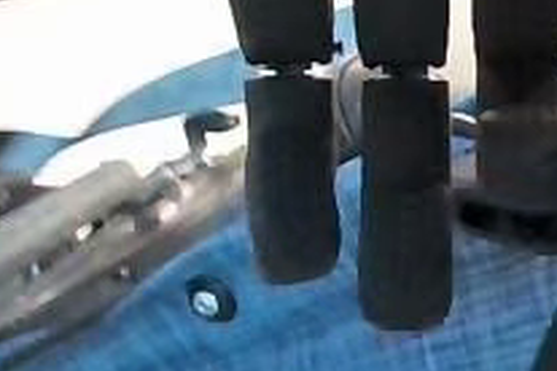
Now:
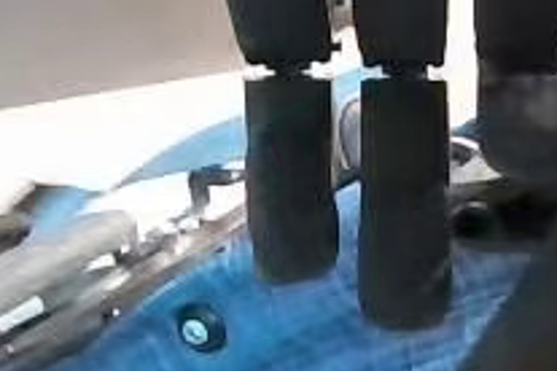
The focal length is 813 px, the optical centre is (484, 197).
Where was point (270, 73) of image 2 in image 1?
on the gripper
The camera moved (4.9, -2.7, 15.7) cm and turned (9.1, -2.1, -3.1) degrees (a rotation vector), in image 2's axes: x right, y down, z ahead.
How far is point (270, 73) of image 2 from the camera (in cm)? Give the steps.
Match in image 1: it moves with the camera, so can't triangulate
Depth by eye ≈ 11.8 cm
